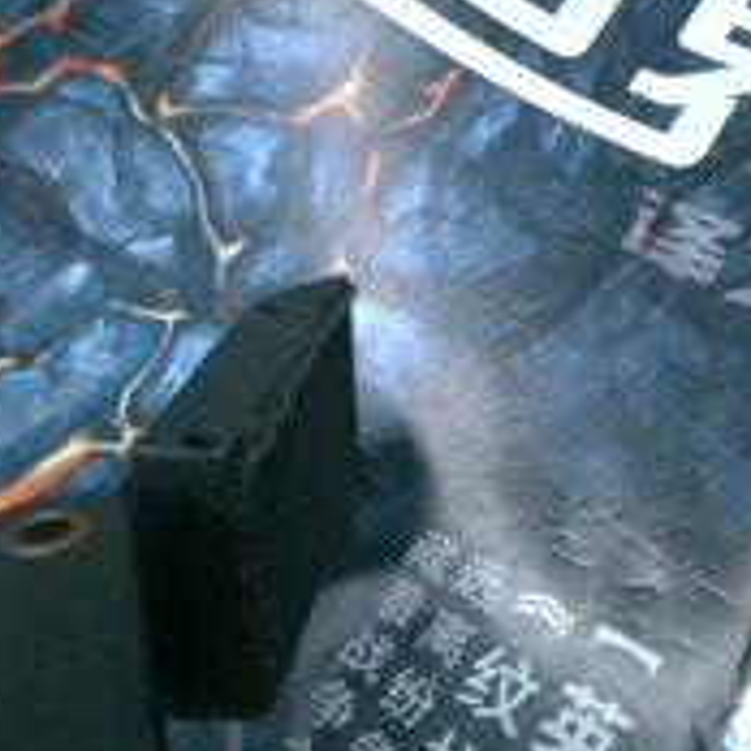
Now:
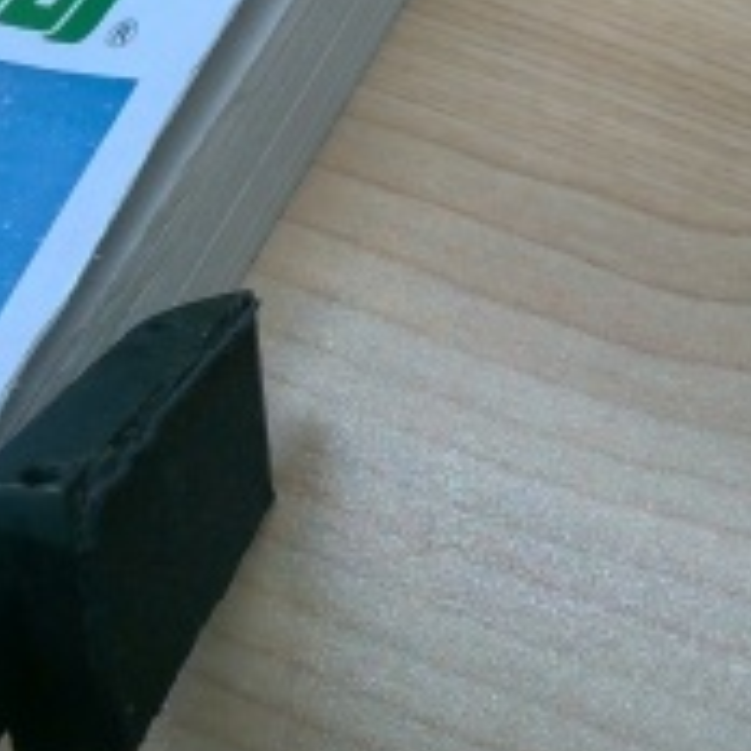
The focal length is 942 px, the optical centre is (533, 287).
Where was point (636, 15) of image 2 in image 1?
out of view
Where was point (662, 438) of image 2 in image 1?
out of view
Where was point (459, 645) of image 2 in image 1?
out of view
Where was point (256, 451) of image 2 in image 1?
on the gripper
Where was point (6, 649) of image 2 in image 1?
on the gripper
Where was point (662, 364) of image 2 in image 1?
out of view
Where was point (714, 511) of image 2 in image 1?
out of view
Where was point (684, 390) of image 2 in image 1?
out of view
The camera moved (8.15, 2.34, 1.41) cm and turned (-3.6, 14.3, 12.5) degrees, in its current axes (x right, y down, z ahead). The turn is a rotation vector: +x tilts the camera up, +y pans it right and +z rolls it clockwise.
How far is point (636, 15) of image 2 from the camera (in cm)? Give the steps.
Same point in image 1: out of view, so can't triangulate
Depth by eye ≈ 13.6 cm
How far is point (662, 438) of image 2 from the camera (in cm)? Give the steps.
Same point in image 1: out of view, so can't triangulate
Depth by eye ≈ 10.5 cm
